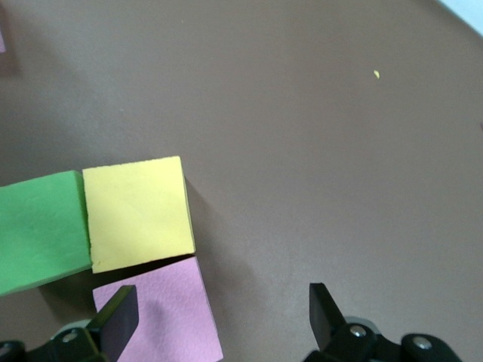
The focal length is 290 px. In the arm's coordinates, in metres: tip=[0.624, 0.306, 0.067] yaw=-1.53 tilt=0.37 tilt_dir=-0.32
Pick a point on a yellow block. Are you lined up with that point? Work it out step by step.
Yellow block: at (138, 210)
Spot straight below the gripper: (217, 277)
Error right in the image ≈ -0.051 m
Error up in the image ≈ 0.045 m
Image right, in the arm's axes = (cos(yaw), sin(yaw)) = (cos(-1.53), sin(-1.53)) = (0.041, -0.999)
Image up, in the arm's axes = (-sin(yaw), cos(yaw)) = (0.999, 0.041)
Move = error right * image right + error up * image up = -0.051 * (0.041, -0.999) + 0.045 * (0.999, 0.041) = (0.043, 0.053) m
New position = tip + move = (0.624, 0.306) + (0.043, 0.053) = (0.667, 0.359) m
Length of the move = sqrt(0.043^2 + 0.053^2) = 0.068 m
Lined up (within 0.02 m)? 0.068 >= 0.02, so no
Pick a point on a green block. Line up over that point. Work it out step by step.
Green block: at (44, 237)
Spot straight below the gripper: (217, 277)
Error right in the image ≈ -0.104 m
Error up in the image ≈ 0.029 m
Image right, in the arm's axes = (cos(yaw), sin(yaw)) = (cos(-1.53), sin(-1.53)) = (0.041, -0.999)
Image up, in the arm's axes = (-sin(yaw), cos(yaw)) = (0.999, 0.041)
Move = error right * image right + error up * image up = -0.104 * (0.041, -0.999) + 0.029 * (0.999, 0.041) = (0.025, 0.105) m
New position = tip + move = (0.624, 0.306) + (0.025, 0.105) = (0.649, 0.411) m
Length of the move = sqrt(0.025^2 + 0.105^2) = 0.108 m
Lined up to begin with (within 0.02 m)? 0.108 >= 0.02, so no
